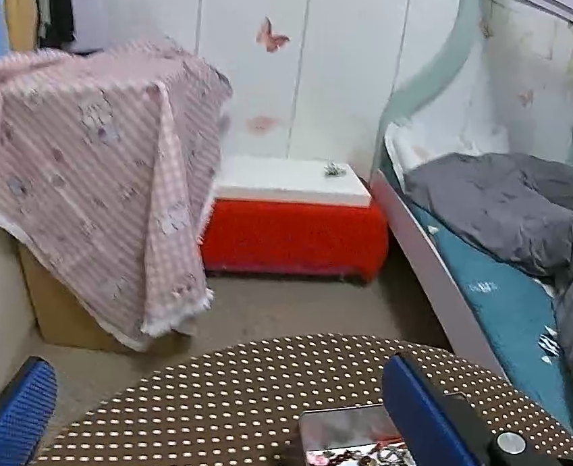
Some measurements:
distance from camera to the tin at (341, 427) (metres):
0.29
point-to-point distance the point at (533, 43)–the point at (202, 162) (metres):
1.59
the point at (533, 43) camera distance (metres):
1.53
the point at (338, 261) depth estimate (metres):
1.58
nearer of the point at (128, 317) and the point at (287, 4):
point at (128, 317)
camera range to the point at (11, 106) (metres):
0.76
